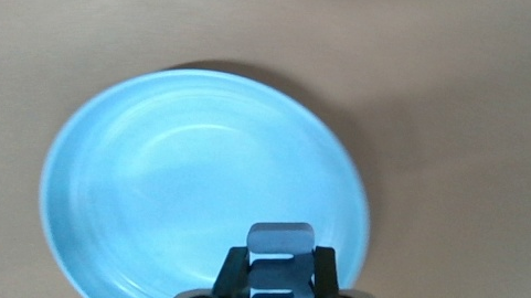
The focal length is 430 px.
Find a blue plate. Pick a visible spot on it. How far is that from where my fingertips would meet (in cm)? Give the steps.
Where the fingertips would meet: at (280, 287), depth ≈ 16.4 cm
Blue plate: at (177, 159), depth ≈ 27.2 cm
Forward = object depth - fingertip depth = 27.2 - 16.4 = 10.8 cm
Right of the fingertips ≈ -7.2 cm
Down from the fingertips ≈ -4.1 cm
Straight-line distance = sqrt(forward^2 + right^2 + down^2) = sqrt(10.8^2 + (-7.2)^2 + (-4.1)^2) = 13.6 cm
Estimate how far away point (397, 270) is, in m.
0.30
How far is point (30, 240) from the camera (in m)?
0.30
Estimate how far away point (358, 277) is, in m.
0.31
